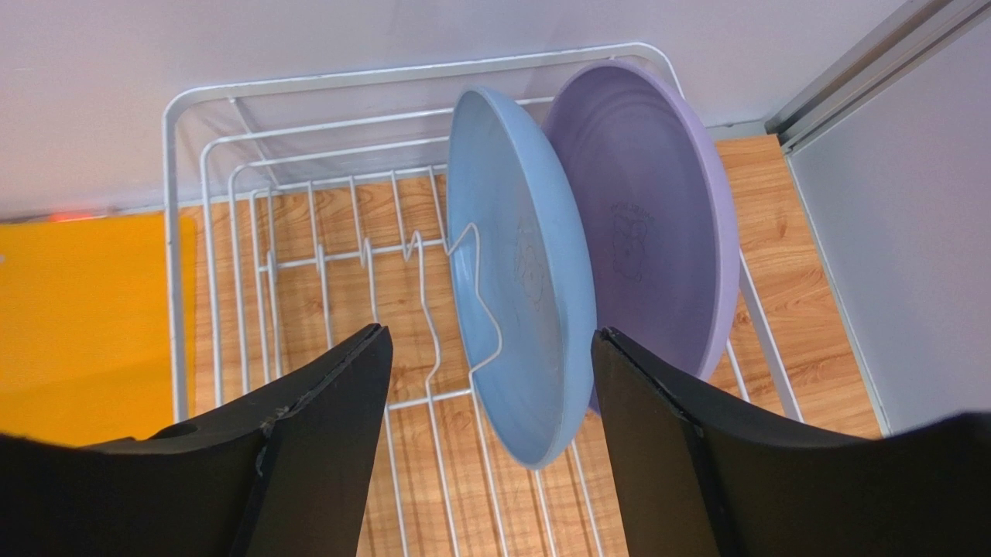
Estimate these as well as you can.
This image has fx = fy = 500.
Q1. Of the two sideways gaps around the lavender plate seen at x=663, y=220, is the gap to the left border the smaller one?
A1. no

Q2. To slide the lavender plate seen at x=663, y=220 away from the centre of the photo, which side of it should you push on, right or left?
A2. left

